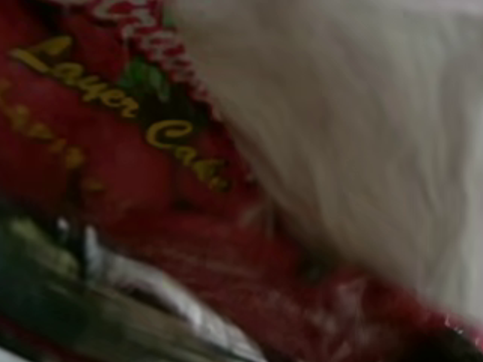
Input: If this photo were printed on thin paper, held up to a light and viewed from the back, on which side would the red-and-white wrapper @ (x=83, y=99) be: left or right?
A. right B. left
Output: A.
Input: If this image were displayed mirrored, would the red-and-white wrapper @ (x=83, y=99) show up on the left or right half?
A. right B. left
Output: A.
